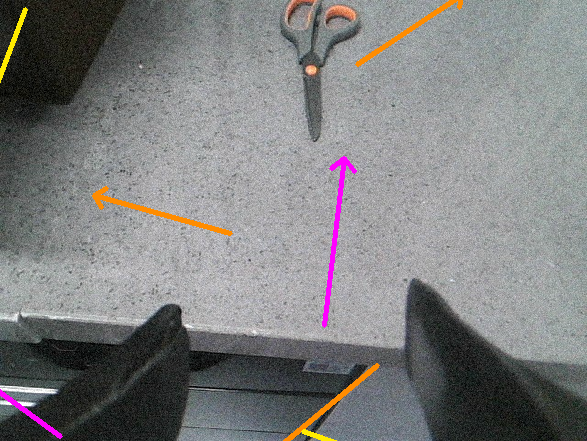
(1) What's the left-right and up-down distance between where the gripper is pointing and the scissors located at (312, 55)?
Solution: 0.6 inches to the right, 2.3 inches up.
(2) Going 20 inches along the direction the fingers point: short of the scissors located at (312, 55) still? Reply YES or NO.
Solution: NO.
